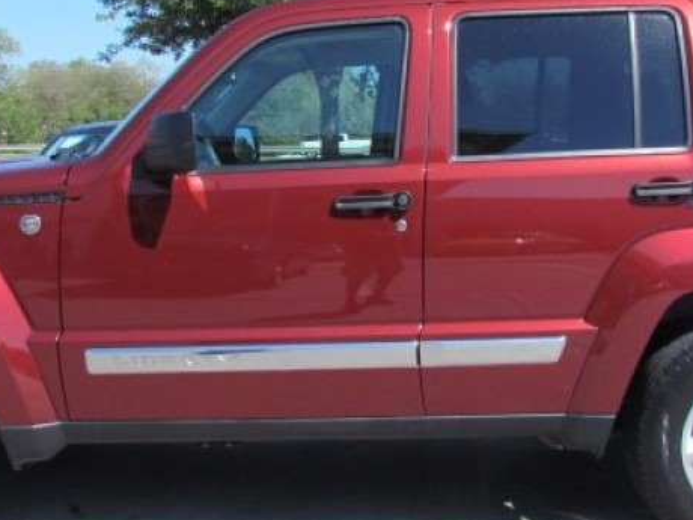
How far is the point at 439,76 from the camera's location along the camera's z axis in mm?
3843

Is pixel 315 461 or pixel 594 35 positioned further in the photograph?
pixel 315 461

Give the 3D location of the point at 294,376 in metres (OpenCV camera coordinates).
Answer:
(-0.18, 0.40, 3.82)

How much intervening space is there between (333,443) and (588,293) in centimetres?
197

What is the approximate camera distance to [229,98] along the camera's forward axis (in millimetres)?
3897

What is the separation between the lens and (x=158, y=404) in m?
3.87

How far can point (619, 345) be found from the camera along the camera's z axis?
3.77 metres

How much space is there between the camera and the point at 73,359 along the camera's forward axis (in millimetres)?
3840

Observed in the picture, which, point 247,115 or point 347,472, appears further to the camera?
point 347,472

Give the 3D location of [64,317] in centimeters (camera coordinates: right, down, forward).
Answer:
(-100, 20, 384)

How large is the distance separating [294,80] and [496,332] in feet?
3.80

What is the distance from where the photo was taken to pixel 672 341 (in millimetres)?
3938

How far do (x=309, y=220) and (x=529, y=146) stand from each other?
82 centimetres

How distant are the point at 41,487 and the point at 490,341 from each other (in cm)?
219

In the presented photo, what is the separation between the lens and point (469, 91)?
3.86 meters

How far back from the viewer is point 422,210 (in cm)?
374

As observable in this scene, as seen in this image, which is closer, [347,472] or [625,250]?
[625,250]

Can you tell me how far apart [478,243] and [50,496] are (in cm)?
220

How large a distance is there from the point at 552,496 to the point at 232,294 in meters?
1.72

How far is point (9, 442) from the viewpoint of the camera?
3873mm

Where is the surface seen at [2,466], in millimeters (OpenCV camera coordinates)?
(-1590, 951, 5063)
